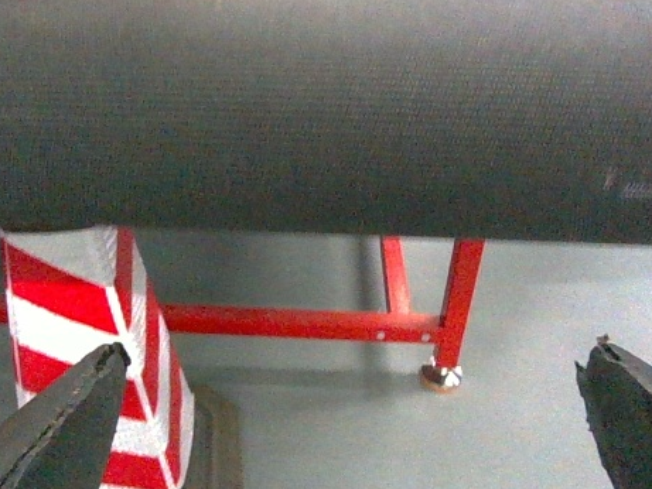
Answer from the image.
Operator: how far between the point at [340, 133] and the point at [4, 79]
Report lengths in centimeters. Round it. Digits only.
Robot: 12
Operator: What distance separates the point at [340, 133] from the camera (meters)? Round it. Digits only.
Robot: 0.19
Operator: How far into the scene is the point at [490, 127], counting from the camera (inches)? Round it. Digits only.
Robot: 8
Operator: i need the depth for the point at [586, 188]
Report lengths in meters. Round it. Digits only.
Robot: 0.20
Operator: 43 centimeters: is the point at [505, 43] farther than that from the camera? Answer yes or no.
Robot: No.
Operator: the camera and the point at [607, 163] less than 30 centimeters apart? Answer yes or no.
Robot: Yes.
